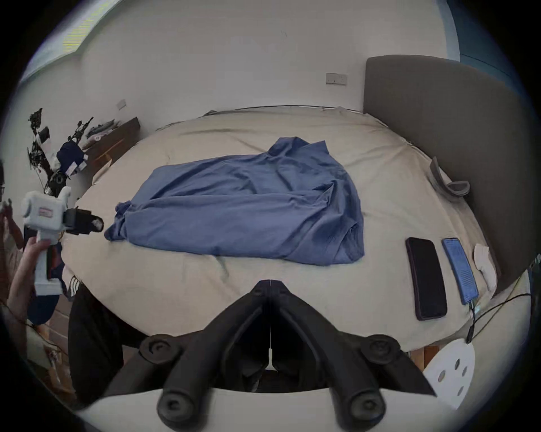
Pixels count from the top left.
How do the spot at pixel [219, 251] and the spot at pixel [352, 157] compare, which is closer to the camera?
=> The spot at pixel [219, 251]
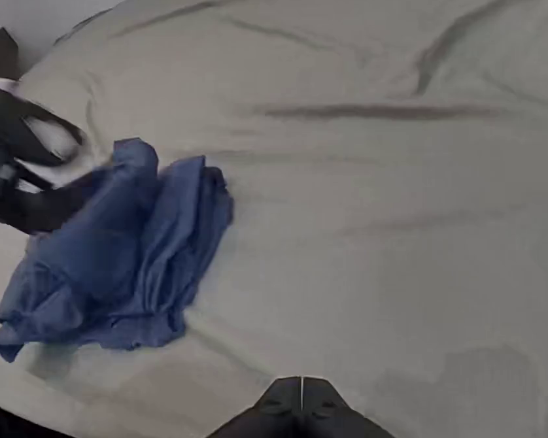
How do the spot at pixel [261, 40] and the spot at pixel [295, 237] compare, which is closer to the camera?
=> The spot at pixel [295, 237]
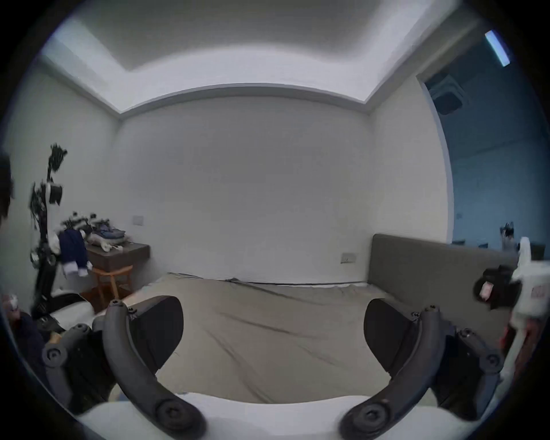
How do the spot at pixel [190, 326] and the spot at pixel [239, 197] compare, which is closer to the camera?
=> The spot at pixel [190, 326]
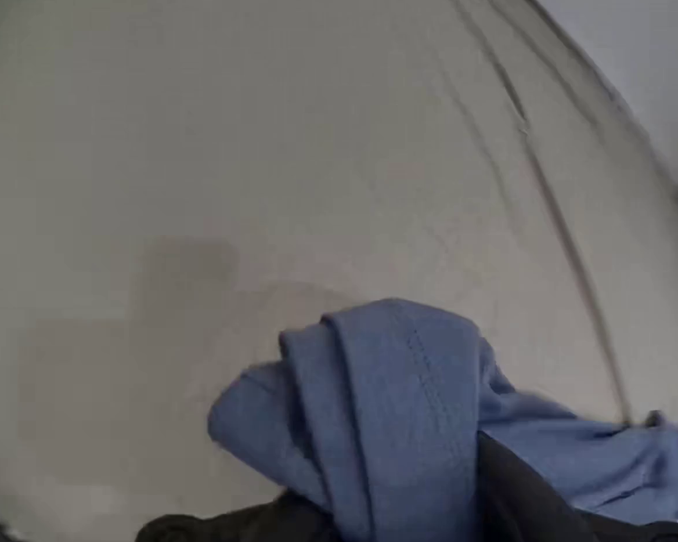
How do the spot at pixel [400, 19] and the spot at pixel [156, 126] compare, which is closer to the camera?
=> The spot at pixel [156, 126]
